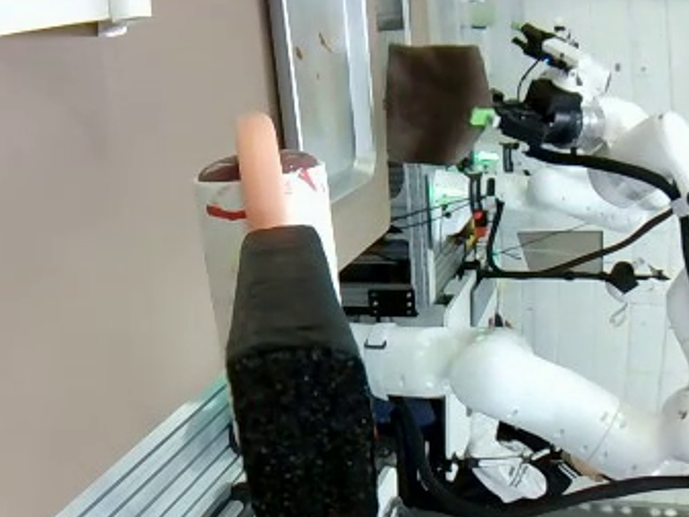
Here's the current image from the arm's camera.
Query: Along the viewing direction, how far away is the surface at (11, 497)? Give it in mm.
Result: About 446 millimeters.
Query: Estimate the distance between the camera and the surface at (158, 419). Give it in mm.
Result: 620 millimeters.
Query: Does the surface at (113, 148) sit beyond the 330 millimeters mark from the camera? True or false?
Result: True
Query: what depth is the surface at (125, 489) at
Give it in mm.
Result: The camera is 802 millimeters from the surface at (125, 489).
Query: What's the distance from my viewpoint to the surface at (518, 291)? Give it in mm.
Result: Somewhere near 3961 millimeters.
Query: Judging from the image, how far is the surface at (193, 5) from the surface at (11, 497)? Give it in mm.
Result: It comes to 464 millimeters.
